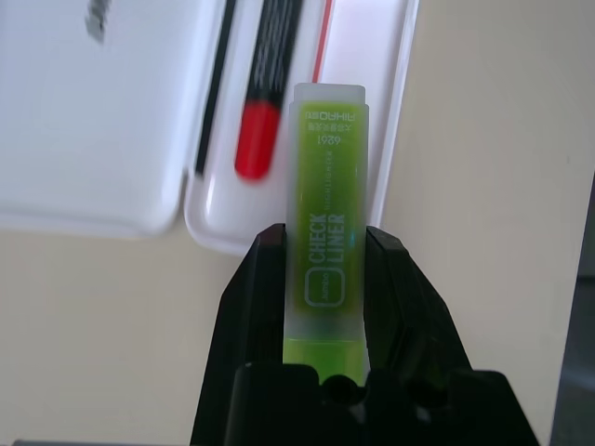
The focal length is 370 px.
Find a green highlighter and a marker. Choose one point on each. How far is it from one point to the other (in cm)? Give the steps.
Green highlighter: at (323, 336), depth ≈ 10.6 cm
Marker: at (280, 18), depth ≈ 16.7 cm
Difference in the image plane ≈ 12.8 cm
Depth difference = 16.7 - 10.6 = 6.1 cm
Distance = sqrt(difference in the image plane^2 + depth difference^2) = sqrt(12.8^2 + 6.1^2) = 14.2 cm
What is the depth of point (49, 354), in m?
0.199
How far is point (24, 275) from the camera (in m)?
0.206
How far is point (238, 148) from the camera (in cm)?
17.1
